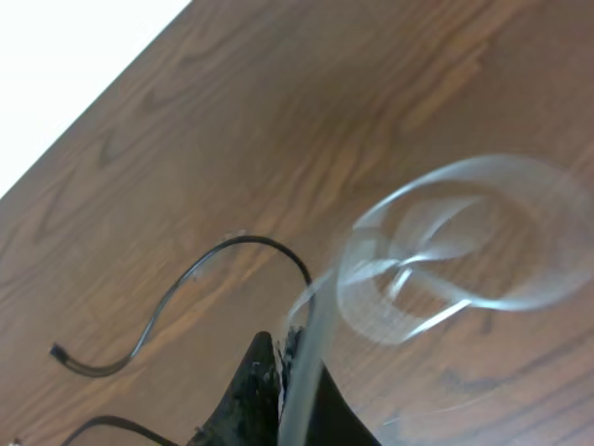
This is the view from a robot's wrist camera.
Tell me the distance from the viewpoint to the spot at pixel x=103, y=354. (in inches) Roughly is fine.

About 18 in.

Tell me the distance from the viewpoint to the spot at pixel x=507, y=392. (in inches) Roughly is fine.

About 13 in.

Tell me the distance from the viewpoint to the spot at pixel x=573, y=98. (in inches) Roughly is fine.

About 15 in.

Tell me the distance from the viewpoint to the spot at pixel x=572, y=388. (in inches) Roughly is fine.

About 13 in.

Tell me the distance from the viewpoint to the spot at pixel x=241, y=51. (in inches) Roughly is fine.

About 19 in.

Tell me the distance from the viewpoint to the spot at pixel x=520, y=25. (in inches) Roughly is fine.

About 16 in.

